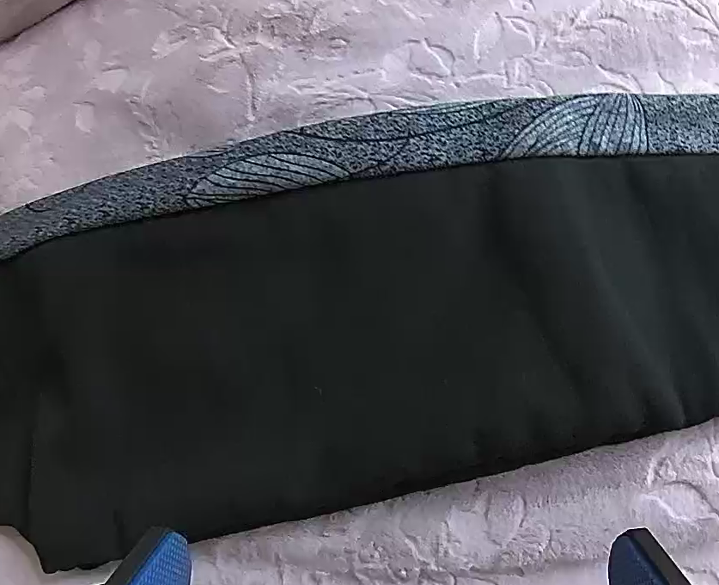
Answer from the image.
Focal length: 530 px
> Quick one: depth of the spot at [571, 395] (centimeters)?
17.5 cm
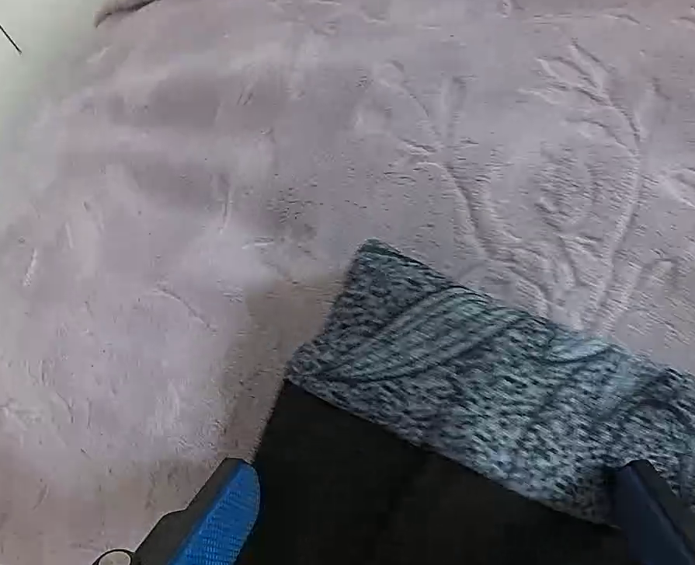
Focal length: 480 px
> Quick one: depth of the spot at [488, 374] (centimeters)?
9.9 cm
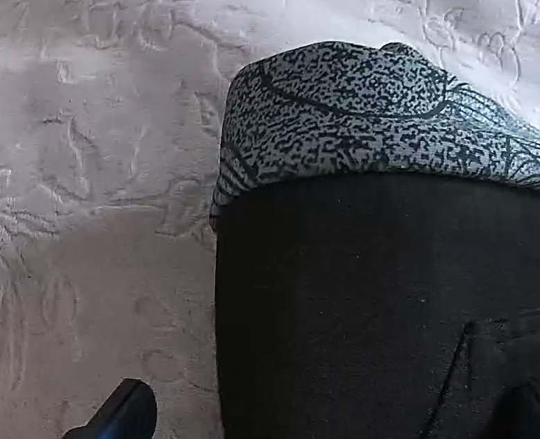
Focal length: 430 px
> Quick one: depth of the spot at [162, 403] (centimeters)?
12.2 cm
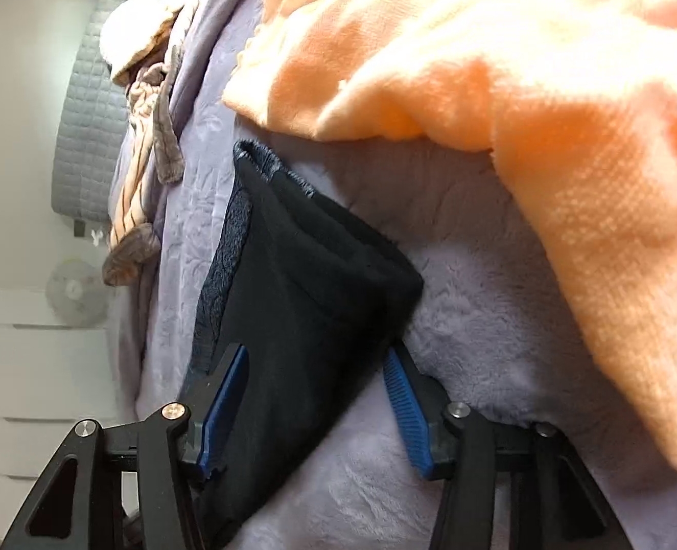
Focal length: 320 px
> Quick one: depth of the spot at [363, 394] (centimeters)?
11.4 cm
